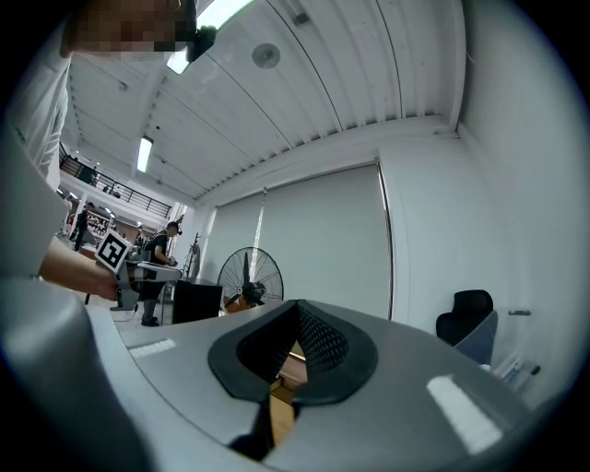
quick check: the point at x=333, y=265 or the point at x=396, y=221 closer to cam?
The point at x=396, y=221

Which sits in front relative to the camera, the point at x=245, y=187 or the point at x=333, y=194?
The point at x=333, y=194

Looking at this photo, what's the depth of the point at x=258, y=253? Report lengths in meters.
1.22 m

